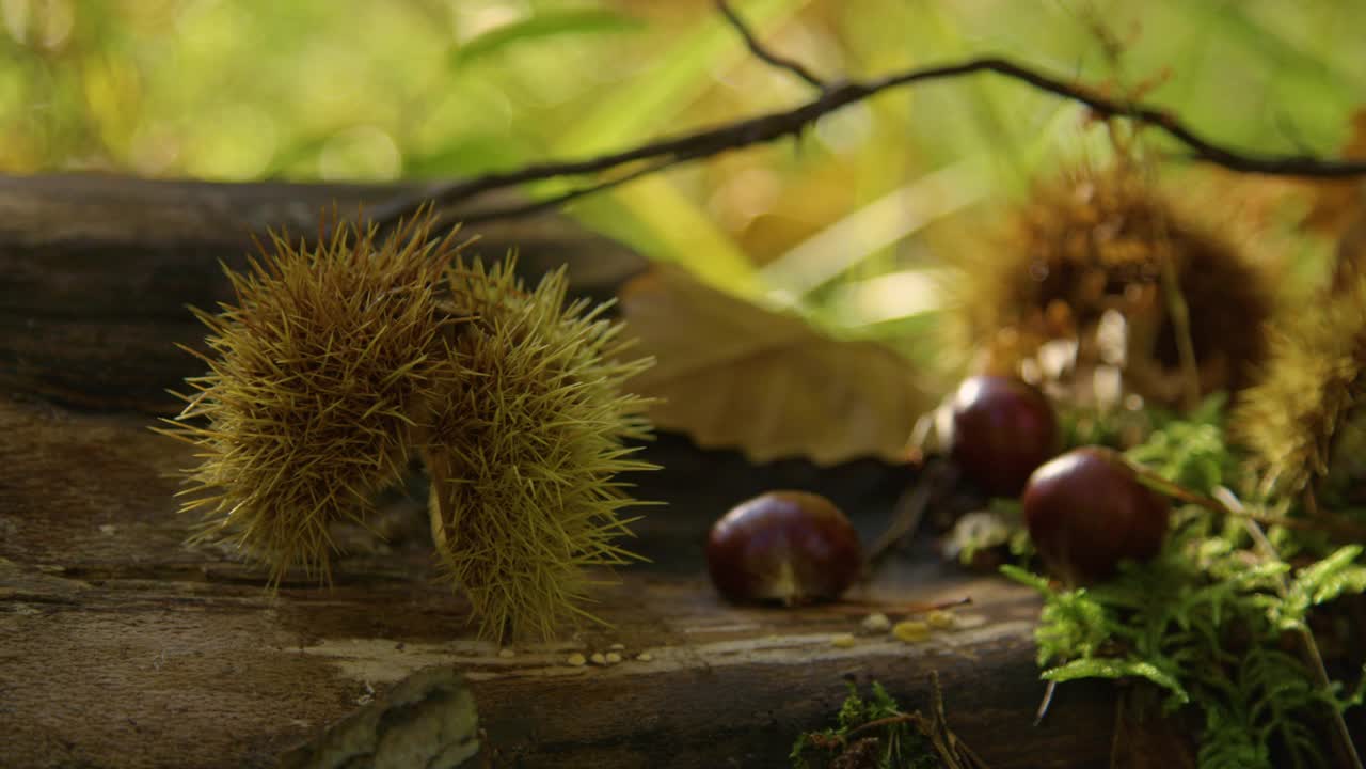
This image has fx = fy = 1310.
Query: what is distance of the green leaf at [542, 32] to the camera
Report lengths in meters.
Result: It's 0.367 meters away.
Query: Give me the range from the camera to the chestnut at [783, 550]. Report lengths in meters.
Result: 0.241 meters or so.
Query: what depth is the spiky chestnut burr at [427, 395] at
Report lengths in meters.
Result: It's 0.204 meters away.
Query: Camera-wise, the spot at [892, 477] or the spot at [50, 138], which is closer?
Result: The spot at [892, 477] is closer to the camera.
Query: Tell me the distance from the viewpoint to the dry brown leaf at [766, 378]. Report lengths in meters.
Result: About 0.293 meters from the camera.
